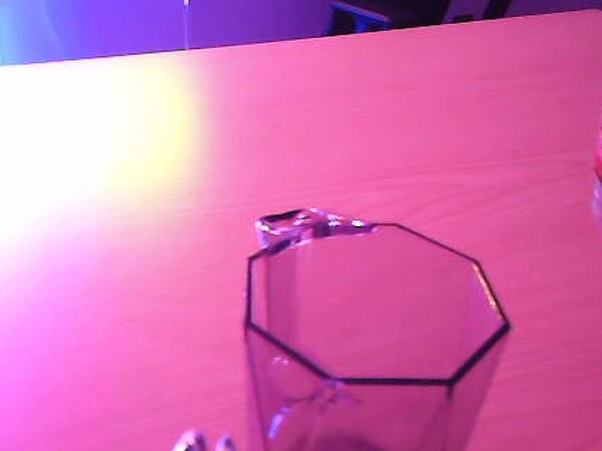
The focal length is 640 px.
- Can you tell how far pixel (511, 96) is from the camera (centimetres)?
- 64.1 cm.
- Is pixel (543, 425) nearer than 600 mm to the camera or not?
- Yes.
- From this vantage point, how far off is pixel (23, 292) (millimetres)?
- 349 mm.
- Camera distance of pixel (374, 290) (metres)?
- 0.244 m.
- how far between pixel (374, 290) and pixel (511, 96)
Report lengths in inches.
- 18.2 in.
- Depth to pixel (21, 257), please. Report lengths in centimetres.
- 37.7 cm.
